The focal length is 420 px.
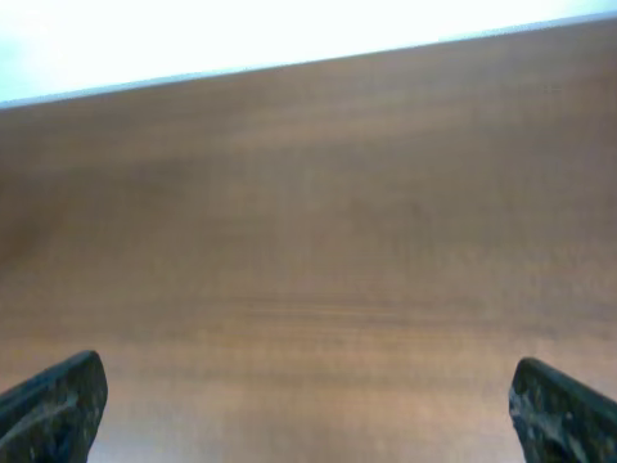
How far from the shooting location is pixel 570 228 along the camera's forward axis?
1.589ft

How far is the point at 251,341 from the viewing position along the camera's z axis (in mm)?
530

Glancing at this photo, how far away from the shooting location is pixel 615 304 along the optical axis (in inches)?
17.67

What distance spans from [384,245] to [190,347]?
0.936ft

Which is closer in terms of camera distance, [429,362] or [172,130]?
[429,362]

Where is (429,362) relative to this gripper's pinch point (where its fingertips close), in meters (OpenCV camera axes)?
(0.138, 0.114, 0.379)

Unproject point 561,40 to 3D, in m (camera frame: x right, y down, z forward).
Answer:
(0.347, -0.262, 0.564)

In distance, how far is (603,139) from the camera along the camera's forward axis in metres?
0.508

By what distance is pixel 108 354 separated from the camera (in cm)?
57.0

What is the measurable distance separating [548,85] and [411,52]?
0.630 ft

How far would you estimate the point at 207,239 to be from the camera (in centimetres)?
59.2

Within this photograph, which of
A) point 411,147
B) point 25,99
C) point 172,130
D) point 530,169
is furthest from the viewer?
point 25,99

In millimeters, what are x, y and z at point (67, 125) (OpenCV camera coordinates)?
(-424, -187, 731)

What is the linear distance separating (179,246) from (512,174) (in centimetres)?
45.8

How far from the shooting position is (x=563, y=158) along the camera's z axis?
1.681ft

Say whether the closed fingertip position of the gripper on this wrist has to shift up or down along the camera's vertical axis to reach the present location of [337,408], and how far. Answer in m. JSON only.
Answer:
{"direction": "down", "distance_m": 0.170}

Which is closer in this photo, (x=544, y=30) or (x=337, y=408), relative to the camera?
(x=337, y=408)

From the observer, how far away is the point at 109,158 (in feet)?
2.240

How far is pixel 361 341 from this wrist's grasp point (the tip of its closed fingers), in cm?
42.0

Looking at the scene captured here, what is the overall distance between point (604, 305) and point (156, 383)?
1.780ft

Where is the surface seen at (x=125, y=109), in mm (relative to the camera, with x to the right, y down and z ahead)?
(-313, -207, 710)

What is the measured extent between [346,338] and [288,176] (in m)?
0.238

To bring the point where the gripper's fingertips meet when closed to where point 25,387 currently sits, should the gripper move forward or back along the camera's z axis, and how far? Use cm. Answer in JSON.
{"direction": "back", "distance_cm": 2.1}

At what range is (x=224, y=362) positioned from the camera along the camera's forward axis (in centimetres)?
53.0

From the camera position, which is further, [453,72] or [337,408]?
[453,72]

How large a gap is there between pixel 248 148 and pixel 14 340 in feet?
1.464

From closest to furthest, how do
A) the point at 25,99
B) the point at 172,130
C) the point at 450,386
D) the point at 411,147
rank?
the point at 450,386, the point at 411,147, the point at 172,130, the point at 25,99
